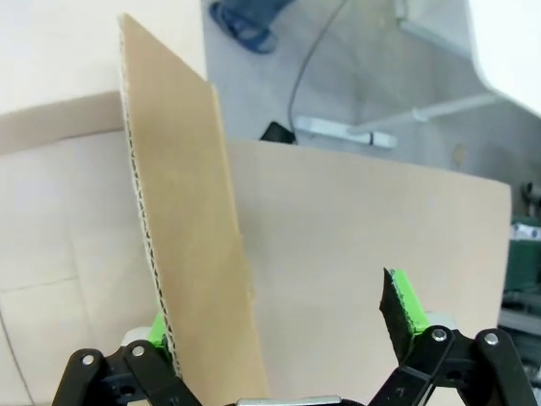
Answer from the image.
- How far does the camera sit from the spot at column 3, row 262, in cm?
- Somewhere near 26.8 centimetres.
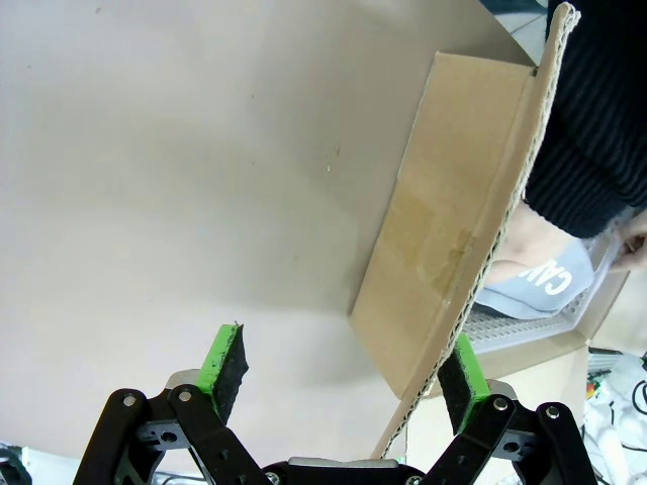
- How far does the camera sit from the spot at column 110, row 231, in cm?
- Somewhere near 21.6 centimetres.
